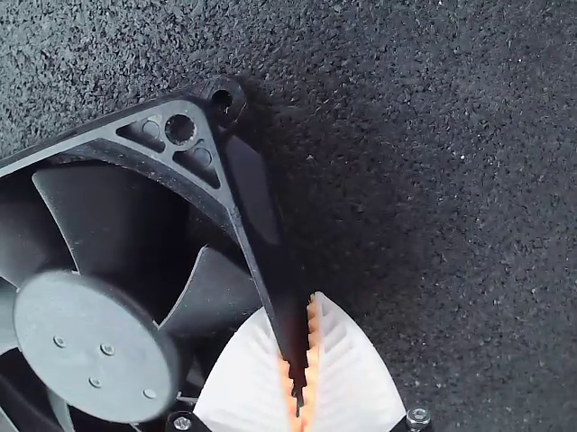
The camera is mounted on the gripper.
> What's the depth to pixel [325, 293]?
0.118 m
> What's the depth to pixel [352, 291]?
0.117 m
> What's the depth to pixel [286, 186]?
0.108 m
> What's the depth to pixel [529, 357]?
0.118 m
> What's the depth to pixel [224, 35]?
0.096 m
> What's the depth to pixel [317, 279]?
0.117 m
